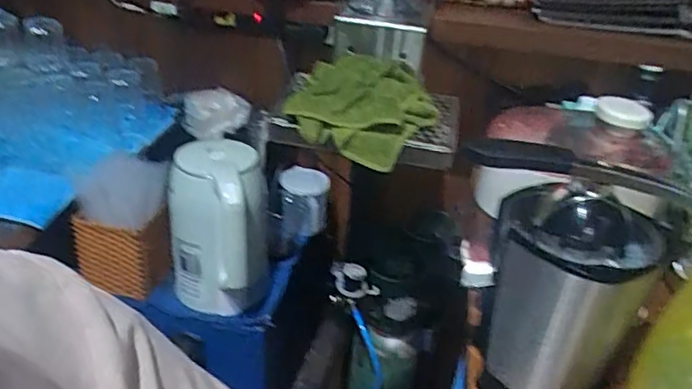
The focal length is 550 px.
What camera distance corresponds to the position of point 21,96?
100.5cm

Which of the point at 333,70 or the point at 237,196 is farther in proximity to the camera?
the point at 237,196

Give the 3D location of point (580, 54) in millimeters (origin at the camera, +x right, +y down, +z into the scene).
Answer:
(347, -207, 819)

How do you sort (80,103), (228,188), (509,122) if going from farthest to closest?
1. (80,103)
2. (228,188)
3. (509,122)

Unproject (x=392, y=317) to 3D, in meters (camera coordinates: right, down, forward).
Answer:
(0.087, 0.229, 1.031)

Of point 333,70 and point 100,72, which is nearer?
point 333,70

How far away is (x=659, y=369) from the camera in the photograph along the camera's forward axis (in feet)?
1.78

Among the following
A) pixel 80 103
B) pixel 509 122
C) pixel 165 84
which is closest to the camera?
pixel 509 122

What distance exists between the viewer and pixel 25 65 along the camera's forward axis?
1.07 m

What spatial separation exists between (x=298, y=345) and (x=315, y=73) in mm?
654

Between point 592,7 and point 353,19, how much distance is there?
0.34 metres

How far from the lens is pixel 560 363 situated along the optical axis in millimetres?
563

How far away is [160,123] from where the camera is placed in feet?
3.90

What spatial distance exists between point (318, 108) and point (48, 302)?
510 millimetres

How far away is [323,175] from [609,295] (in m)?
0.65

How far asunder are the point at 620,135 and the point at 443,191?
363 millimetres

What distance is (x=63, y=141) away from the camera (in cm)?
100.7

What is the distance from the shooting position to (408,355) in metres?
1.05

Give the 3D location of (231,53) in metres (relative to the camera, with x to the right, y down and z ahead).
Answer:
(-0.244, -0.301, 1.181)

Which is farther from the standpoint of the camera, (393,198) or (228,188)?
(393,198)

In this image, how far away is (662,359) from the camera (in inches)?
21.53

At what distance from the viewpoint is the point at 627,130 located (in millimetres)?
661

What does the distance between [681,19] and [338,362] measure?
84.9 centimetres
